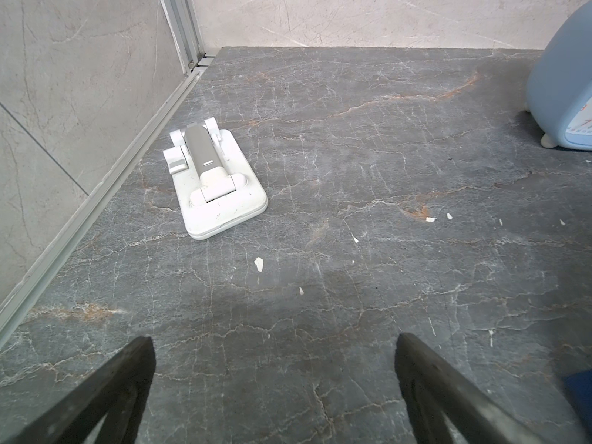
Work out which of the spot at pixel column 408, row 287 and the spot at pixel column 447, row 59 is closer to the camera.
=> The spot at pixel column 408, row 287.
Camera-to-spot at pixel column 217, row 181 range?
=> 7.4 inches.
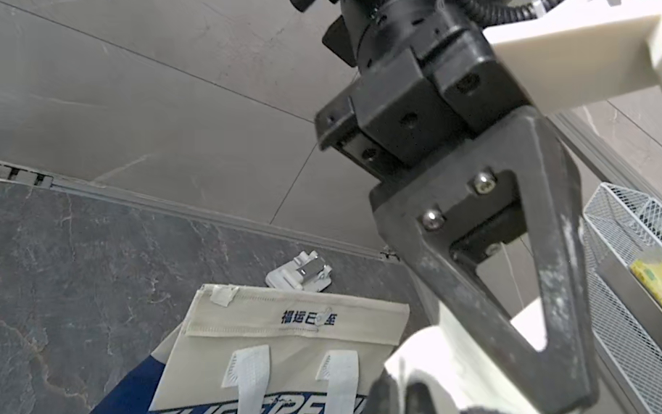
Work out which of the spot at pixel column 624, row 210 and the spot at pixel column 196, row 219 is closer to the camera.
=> The spot at pixel column 624, row 210.
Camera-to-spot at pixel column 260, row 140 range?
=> 33.2 inches.
